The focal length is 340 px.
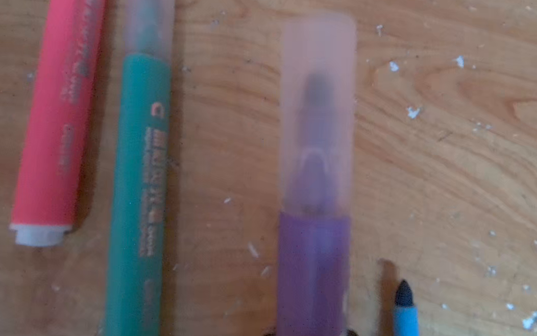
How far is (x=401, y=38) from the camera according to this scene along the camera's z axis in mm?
127

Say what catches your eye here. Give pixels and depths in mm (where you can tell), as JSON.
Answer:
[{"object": "bench", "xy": [492, 136], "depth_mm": 123}, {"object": "capped purple pen", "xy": [313, 279]}]

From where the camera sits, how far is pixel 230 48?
0.415 ft

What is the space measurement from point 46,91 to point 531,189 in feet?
0.56

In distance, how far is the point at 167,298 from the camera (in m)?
0.12

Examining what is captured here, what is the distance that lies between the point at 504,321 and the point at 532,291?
0.01 metres

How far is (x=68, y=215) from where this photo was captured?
0.11 metres

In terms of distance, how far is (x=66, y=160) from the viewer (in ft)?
0.37

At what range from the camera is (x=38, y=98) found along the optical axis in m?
0.11

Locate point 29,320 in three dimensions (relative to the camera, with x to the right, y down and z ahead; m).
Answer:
(-0.074, 0.044, 0.117)

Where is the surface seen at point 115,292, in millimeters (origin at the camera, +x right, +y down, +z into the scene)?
(-44, 33, 106)

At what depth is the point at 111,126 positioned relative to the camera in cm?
12.3

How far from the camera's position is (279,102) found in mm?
123

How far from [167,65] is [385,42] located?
8.0 cm

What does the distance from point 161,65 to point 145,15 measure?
16 mm
